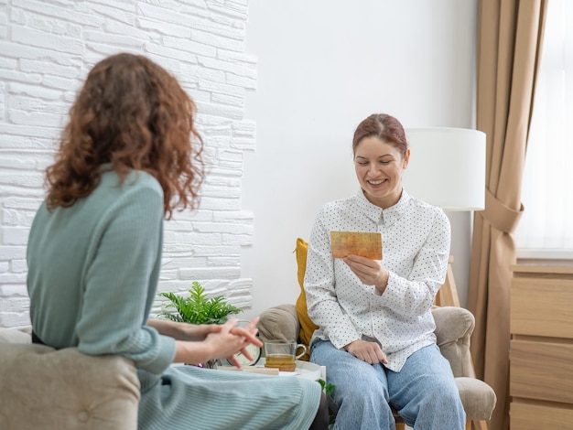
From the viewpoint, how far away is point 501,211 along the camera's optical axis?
379 cm

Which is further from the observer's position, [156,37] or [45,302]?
[156,37]

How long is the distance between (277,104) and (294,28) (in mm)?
355

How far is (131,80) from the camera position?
1342mm

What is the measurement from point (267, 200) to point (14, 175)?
1.09 metres

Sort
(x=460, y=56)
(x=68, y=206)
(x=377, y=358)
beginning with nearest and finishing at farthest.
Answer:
(x=68, y=206) < (x=377, y=358) < (x=460, y=56)

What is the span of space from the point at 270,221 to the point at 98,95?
5.61 ft

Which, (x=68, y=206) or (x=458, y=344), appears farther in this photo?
(x=458, y=344)

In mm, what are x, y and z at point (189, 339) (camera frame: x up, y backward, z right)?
(-268, -1592, -209)

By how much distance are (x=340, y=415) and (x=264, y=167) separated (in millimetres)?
1148

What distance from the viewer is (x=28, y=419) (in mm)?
1264

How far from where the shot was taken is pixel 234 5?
2828 millimetres

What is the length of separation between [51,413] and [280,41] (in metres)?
2.12

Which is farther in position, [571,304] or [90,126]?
[571,304]

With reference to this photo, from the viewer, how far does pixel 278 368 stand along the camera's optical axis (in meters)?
2.21

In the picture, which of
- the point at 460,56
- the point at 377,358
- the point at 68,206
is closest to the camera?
the point at 68,206

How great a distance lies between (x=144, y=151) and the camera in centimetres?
131

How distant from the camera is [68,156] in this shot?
1334 millimetres

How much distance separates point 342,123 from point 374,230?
94 centimetres

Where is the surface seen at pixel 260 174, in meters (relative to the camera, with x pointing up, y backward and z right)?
(0.16, -2.95, -0.10)

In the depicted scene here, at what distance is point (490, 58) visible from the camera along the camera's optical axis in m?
3.95

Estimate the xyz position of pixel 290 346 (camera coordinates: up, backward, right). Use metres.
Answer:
(-0.40, -2.24, 0.01)

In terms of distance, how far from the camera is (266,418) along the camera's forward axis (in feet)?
4.92
